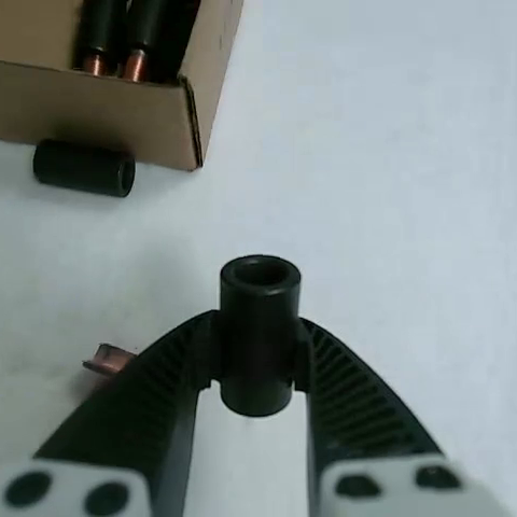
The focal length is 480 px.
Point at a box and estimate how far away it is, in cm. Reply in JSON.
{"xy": [57, 102], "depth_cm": 17.2}
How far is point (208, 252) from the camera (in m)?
0.185
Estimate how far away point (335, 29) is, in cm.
22.4
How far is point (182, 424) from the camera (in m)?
0.096
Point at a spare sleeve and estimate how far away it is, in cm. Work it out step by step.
Pixel: (84, 168)
Opposite edges: (34, 158), (133, 176)
Size in the image = sqrt((133 - 34)^2 + (176 - 158)^2) = 101 px
Physical size ≈ 3.7 cm
Distance = focal length * physical size / size in the image = 480 * 3.7 / 101 = 17.6 cm
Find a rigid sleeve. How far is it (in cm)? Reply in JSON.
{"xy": [259, 291], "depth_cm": 11.5}
